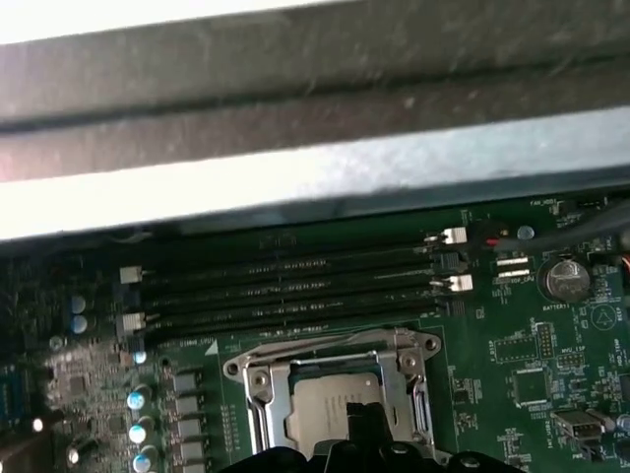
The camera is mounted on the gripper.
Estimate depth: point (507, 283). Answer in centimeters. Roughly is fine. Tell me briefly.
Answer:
The depth is 19 cm.
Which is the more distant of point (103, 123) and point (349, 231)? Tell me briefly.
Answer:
It would be point (349, 231).
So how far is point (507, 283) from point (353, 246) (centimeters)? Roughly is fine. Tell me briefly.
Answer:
8 cm
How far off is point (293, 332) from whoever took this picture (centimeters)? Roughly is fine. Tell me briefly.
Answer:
I'd estimate 18 cm.
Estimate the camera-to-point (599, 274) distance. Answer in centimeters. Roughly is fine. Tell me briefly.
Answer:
It's 19 cm away.
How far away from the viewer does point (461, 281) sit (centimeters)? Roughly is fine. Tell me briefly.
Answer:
The camera is 17 cm from point (461, 281).
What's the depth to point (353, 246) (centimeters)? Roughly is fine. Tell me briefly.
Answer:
Depth: 18 cm.
